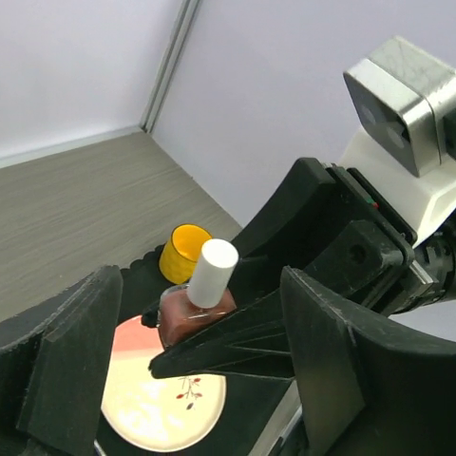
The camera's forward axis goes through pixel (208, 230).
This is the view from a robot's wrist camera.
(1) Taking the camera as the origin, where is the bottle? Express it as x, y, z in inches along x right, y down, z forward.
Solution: (-0.3, 1.4, 6.8)
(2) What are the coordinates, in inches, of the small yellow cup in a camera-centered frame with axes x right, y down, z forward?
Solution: (-2.0, 1.9, 25.7)
